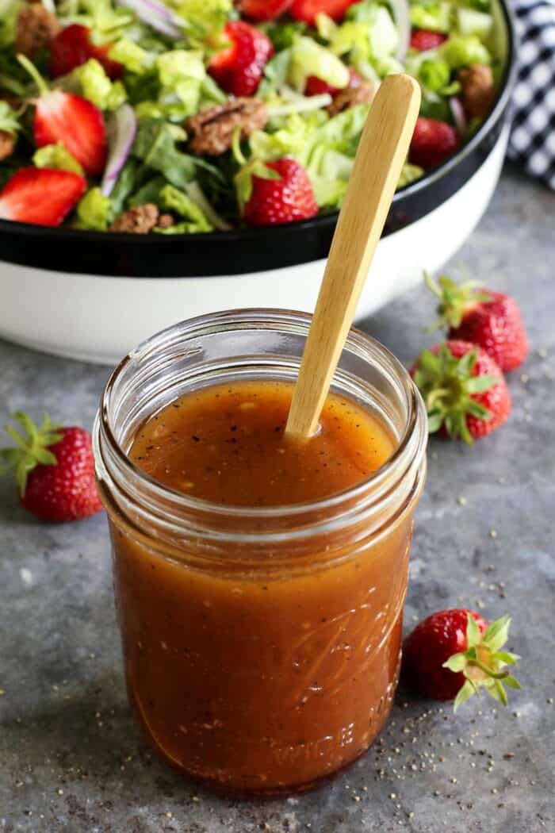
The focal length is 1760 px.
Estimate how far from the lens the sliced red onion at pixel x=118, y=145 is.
Around 633 millimeters.
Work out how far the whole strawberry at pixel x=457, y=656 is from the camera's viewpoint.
Somewhere near 488 millimeters.
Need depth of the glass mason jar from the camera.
That's 438 millimeters.
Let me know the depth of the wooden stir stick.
426 millimeters.
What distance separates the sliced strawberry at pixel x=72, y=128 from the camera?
Somewhere near 631 millimeters.
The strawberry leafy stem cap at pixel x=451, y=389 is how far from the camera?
The strawberry leafy stem cap at pixel x=451, y=389 sits about 588 millimeters away.
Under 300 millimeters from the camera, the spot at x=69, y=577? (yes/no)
no
